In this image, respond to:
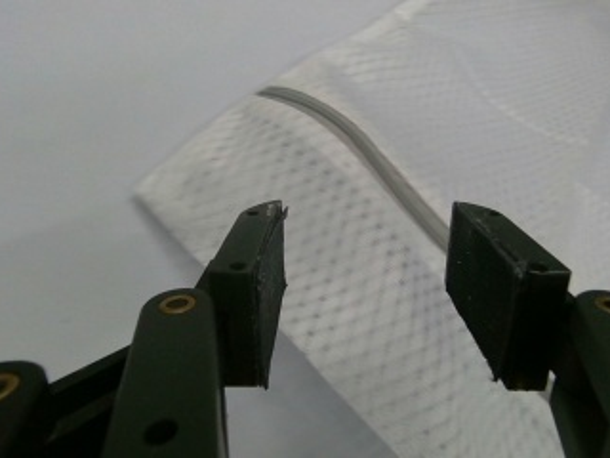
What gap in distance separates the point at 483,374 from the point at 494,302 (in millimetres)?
115

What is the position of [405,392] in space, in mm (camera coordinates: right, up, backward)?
(42, -67, -169)

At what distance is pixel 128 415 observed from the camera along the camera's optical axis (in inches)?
2.01

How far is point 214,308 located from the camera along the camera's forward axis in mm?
73

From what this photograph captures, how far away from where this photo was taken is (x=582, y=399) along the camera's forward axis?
0.205 ft

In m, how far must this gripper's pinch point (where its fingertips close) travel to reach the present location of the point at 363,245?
0.078

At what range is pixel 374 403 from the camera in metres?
0.165

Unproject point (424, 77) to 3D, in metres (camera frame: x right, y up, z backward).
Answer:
(0.072, 0.091, -0.245)

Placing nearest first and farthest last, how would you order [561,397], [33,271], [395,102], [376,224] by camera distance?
[561,397] → [33,271] → [376,224] → [395,102]

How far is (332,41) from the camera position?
0.780ft

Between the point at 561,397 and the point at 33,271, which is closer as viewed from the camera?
the point at 561,397

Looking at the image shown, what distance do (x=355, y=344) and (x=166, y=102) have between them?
0.139 m

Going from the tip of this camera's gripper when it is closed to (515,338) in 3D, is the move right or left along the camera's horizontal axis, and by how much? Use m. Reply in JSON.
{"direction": "right", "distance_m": 0.024}

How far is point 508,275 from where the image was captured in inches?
3.03

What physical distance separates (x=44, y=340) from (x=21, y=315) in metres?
0.012

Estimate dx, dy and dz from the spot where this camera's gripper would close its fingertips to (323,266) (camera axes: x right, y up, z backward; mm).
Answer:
(-7, -14, -71)

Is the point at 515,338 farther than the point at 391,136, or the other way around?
the point at 391,136

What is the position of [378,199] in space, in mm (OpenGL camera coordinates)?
(36, 14, -199)

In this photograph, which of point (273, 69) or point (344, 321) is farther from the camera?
point (273, 69)

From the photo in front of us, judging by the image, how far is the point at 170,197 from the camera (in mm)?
178

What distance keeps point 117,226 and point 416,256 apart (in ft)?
0.425

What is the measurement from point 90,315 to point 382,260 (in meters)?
0.119

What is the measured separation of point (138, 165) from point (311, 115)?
0.286 ft

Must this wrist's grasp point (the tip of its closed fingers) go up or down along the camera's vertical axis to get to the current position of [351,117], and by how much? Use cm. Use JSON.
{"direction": "up", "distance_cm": 6.1}

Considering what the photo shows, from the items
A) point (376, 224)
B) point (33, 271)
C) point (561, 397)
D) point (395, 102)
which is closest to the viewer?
point (561, 397)

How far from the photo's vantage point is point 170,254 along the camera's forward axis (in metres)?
0.169

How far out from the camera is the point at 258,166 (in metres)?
0.194
